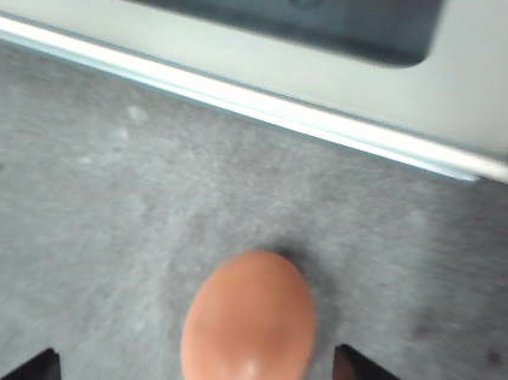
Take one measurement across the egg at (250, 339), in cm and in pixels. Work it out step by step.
Physical size ≈ 4.4 cm
Edge pixels: (189, 309), (308, 368)
Apparent size = sqrt((308 - 189)^2 + (368 - 309)^2) = 133 px
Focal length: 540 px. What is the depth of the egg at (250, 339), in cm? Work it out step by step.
Distance = focal length * physical size / apparent size = 540 * 4.4 / 133 = 17.9 cm
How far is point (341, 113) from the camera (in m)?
0.19
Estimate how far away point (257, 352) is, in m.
0.17
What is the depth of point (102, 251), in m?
0.23
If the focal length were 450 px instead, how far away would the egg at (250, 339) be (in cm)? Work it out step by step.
Distance = focal length * physical size / apparent size = 450 * 4.4 / 133 = 14.9 cm
